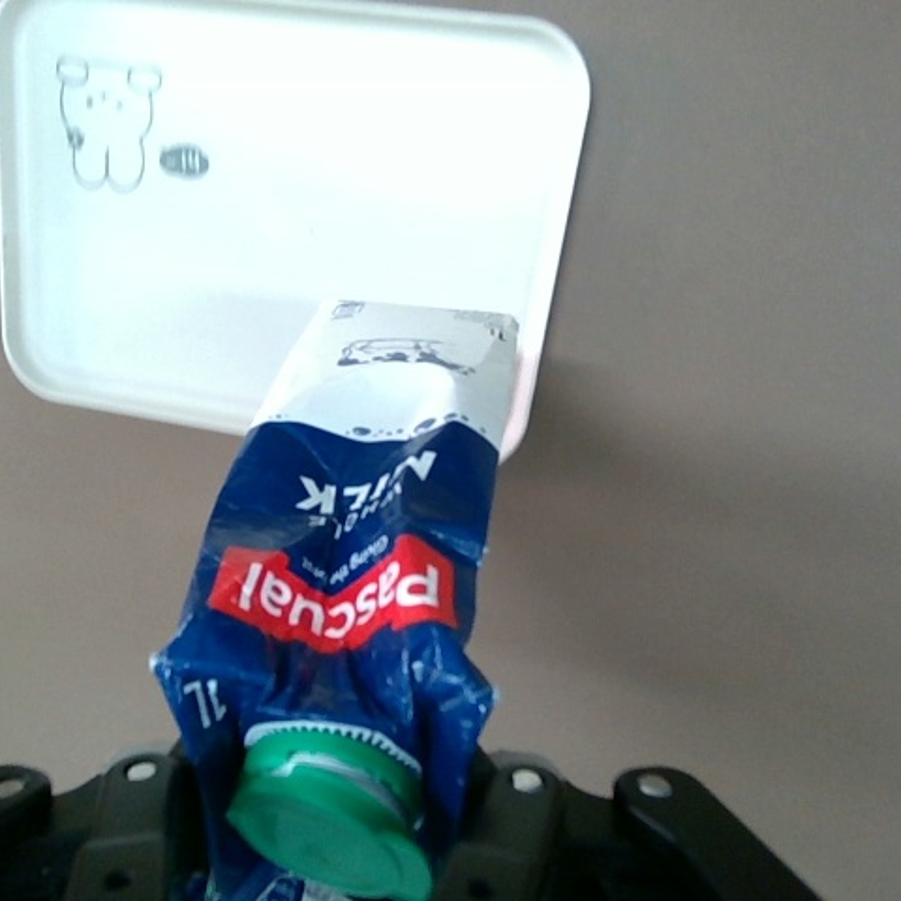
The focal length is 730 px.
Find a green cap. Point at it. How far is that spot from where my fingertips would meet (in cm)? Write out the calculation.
Where the fingertips would meet: at (335, 717), depth ≈ 16.4 cm
Green cap: at (327, 806), depth ≈ 10.4 cm
Forward = object depth − fingertip depth = 10.4 − 16.4 = -6.0 cm
Right of the fingertips ≈ 0.3 cm
Down from the fingertips ≈ -0.9 cm
Straight-line distance = √(forward² + right² + down²) = √((-6.0)² + 0.3² + (-0.9)²) = 6.1 cm
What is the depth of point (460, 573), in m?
0.121
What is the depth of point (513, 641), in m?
0.434
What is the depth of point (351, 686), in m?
0.112
